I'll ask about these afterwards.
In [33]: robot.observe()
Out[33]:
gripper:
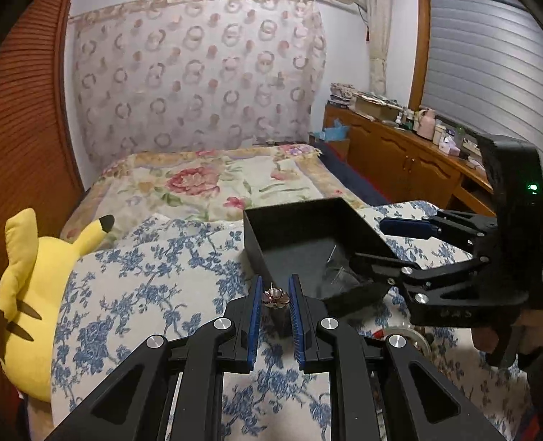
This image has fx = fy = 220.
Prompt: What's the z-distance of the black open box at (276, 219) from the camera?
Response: Around 25.5 centimetres.

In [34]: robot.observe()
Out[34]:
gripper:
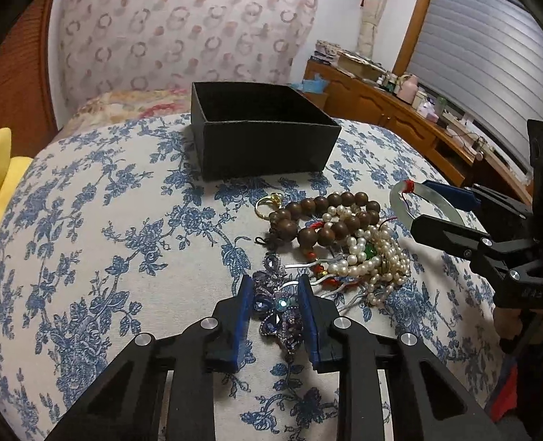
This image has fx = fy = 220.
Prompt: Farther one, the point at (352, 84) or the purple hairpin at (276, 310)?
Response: The point at (352, 84).

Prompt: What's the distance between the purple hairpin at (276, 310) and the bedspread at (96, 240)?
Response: Around 13.8 centimetres.

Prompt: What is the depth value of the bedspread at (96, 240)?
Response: Around 12.5 centimetres.

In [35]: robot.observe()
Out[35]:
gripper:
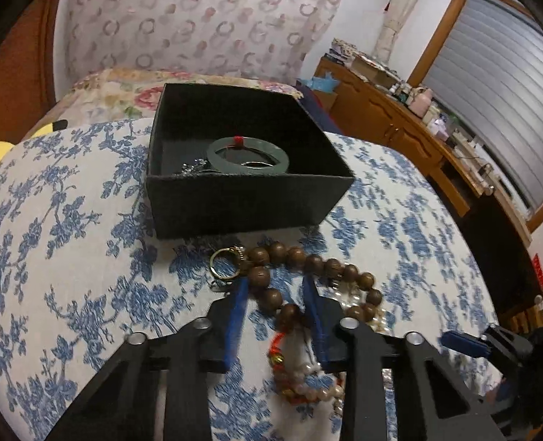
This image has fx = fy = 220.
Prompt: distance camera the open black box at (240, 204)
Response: Around 12.7 centimetres.

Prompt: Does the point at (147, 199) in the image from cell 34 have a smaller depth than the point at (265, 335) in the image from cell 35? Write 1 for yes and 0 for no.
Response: 0

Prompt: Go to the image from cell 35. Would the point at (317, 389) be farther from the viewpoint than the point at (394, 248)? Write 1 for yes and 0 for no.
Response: 0

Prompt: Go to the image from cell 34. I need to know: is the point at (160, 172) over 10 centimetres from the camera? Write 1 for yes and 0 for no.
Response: 1

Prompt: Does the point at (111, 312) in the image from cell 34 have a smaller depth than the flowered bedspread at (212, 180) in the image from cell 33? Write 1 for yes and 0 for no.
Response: 1

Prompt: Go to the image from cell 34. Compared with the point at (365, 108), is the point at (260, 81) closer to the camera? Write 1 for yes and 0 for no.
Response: 0

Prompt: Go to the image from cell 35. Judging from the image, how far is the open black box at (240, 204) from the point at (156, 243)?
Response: Around 6.2 centimetres.

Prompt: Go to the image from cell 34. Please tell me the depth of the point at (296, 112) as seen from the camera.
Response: Around 25.3 centimetres.

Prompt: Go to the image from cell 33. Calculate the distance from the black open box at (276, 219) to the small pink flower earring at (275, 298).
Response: Around 13.8 centimetres.

